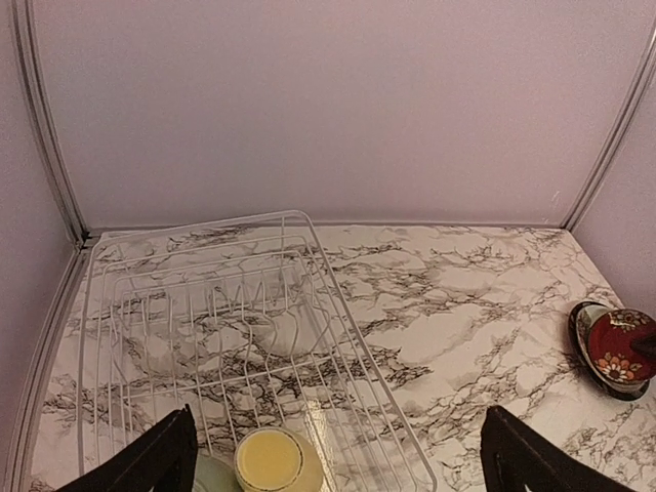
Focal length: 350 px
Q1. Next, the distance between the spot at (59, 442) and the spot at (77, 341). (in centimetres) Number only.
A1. 15.6

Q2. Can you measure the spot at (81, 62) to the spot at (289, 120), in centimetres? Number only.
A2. 36.7

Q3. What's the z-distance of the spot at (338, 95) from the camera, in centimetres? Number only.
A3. 51.9

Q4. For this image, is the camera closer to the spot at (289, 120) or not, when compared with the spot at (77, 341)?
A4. No.

